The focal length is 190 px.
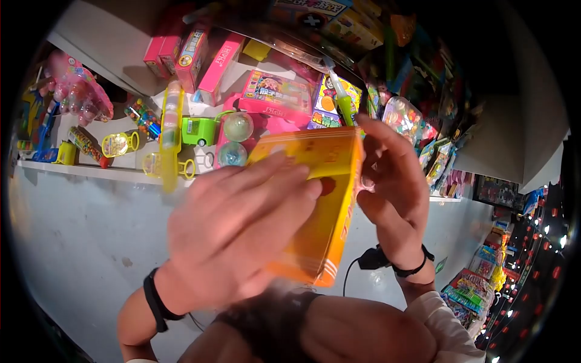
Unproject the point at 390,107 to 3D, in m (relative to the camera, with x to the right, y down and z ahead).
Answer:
(0.185, -0.141, 0.297)

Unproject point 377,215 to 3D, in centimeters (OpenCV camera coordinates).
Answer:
(6.2, 2.4, 12.6)

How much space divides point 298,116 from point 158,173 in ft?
0.77

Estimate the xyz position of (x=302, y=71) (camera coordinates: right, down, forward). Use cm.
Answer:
(1.8, -21.1, 30.9)

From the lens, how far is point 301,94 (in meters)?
0.29

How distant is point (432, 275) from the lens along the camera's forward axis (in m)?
0.25

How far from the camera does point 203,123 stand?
245 mm

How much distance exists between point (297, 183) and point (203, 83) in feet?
0.64

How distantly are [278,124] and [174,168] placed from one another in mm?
180

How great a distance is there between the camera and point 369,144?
0.16 m

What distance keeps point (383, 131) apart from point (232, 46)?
0.22m

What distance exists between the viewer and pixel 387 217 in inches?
4.83

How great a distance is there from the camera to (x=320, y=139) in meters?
0.14

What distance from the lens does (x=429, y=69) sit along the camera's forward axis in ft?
0.98

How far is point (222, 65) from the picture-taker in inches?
7.77

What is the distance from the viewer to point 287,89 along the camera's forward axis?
0.914 ft
